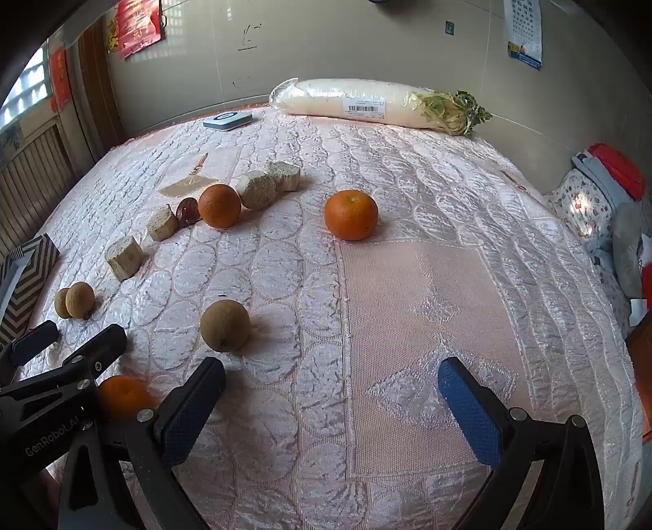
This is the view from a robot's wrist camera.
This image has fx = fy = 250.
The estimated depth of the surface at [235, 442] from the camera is 3.5 inches.
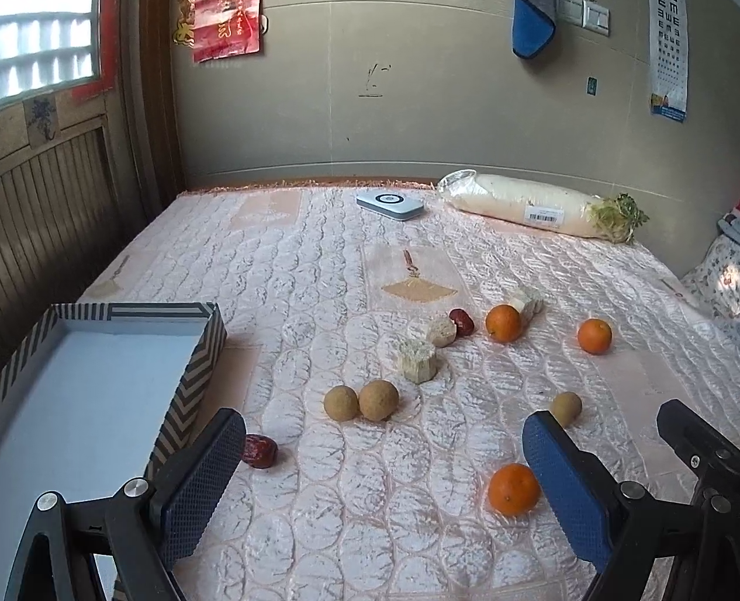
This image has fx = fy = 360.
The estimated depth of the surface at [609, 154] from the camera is 30.4 inches.
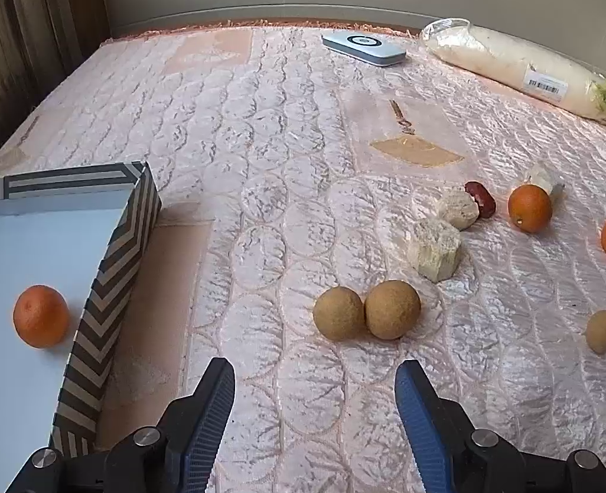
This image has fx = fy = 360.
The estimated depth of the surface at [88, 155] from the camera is 10.3 inches.
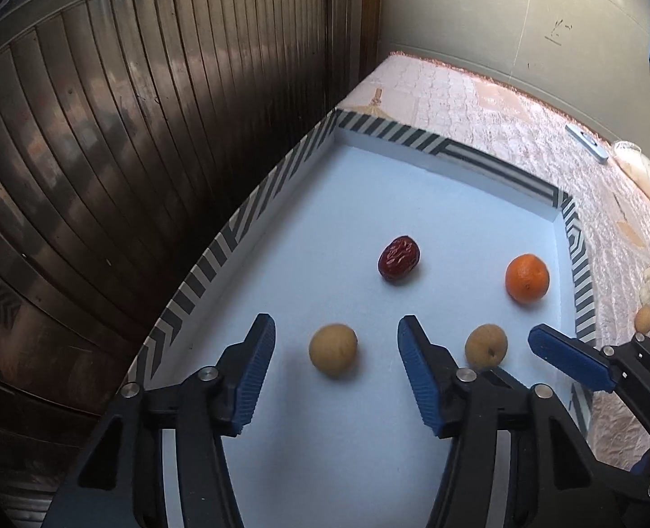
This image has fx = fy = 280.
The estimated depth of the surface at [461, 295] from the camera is 6.1 inches.
